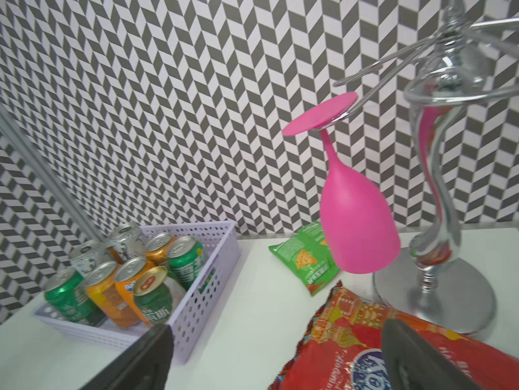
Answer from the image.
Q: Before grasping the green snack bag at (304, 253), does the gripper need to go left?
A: No.
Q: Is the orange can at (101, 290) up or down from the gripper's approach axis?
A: Down.
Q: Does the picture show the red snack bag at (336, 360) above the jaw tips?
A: No.
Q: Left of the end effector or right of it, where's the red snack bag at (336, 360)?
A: Right.
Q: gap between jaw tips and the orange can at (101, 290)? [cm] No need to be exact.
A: 39 centimeters.
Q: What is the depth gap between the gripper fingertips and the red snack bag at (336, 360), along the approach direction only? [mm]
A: 85 millimeters.
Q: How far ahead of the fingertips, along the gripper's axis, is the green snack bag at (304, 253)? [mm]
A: 267 millimeters.
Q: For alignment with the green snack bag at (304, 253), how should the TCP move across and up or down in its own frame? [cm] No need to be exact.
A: 7 centimeters to the right / 17 centimeters down.
